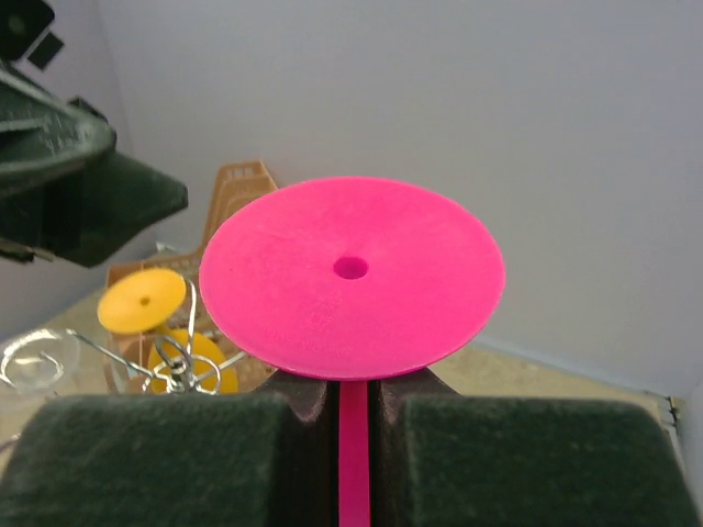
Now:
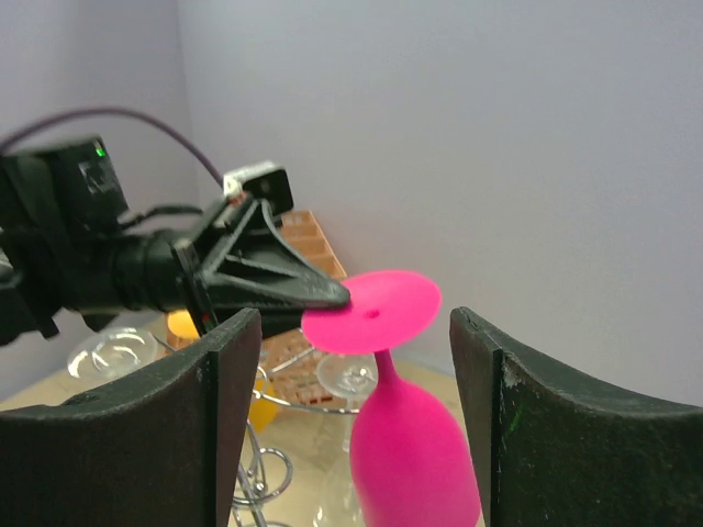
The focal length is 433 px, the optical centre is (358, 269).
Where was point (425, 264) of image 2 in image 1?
hidden
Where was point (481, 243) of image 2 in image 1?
[448, 190]
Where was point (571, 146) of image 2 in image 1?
[545, 81]
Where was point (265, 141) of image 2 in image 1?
[202, 81]
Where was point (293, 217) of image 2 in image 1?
[243, 170]
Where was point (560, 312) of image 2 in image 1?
[530, 259]
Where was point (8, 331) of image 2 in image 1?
moved
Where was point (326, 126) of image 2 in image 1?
[271, 63]
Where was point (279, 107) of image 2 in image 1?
[214, 40]
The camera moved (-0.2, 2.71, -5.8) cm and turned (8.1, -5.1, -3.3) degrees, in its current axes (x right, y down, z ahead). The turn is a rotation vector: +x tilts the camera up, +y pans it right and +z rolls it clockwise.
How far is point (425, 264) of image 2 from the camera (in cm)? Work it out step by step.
Match in image 1: hidden, so can't triangulate
Depth ≈ 85.7 cm
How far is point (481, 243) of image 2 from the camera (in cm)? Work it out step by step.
Match in image 1: (448, 190)
Lens distortion: small
Without the rotation = (448, 190) rotated by (-8.1, 5.1, 3.3) degrees = (490, 257)
Shift in y = 257 - 243 = 14 px
Pixels from centre = 257 - 269 = -12 px
Depth = (focal length × move down - pixels from centre × move ahead) / shift = (433 × 2.71 - (-12) × (-5.8)) / 14 = (1173.43 - 69.6) / 14 = 1103.83 / 14 = 78.8 cm
